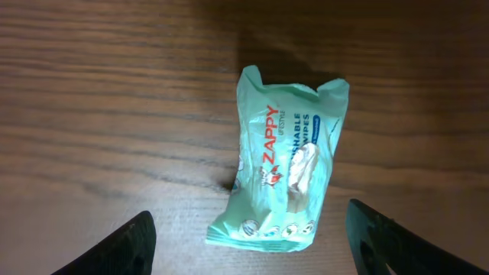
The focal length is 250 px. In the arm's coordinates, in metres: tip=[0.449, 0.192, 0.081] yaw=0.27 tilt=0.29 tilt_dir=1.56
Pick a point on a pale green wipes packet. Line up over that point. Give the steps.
Pale green wipes packet: at (291, 114)
Spot straight below the gripper: (233, 166)
Offset right in the image ≈ 0.031 m
Offset up in the image ≈ 0.039 m
Image right, in the arm's axes = (cos(yaw), sin(yaw)) = (cos(0.27), sin(0.27)) = (0.964, 0.267)
Image up, in the arm's axes = (-sin(yaw), cos(yaw)) = (-0.267, 0.964)
Move = offset right * image right + offset up * image up = 0.031 * (0.964, 0.267) + 0.039 * (-0.267, 0.964) = (0.019, 0.046) m
Goal = tip + move = (0.449, 0.192) + (0.019, 0.046) = (0.468, 0.238) m
Length of the move = sqrt(0.019^2 + 0.046^2) = 0.050 m
Lined up already (within 0.02 m)? 0.050 >= 0.02, so no
